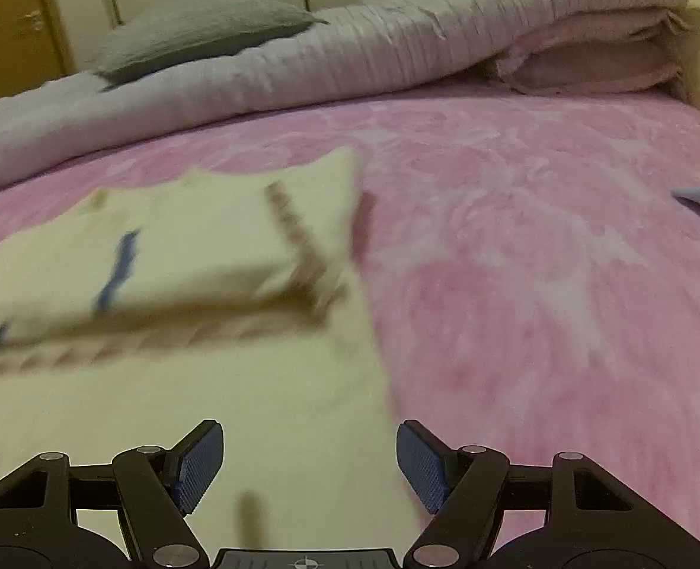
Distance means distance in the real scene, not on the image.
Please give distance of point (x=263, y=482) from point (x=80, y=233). Just about 14.0 inches.
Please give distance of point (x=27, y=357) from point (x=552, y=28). Just about 32.5 inches.
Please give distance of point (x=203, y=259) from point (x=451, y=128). Just about 15.0 inches.
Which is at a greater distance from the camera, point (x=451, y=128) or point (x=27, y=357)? That would be point (x=451, y=128).
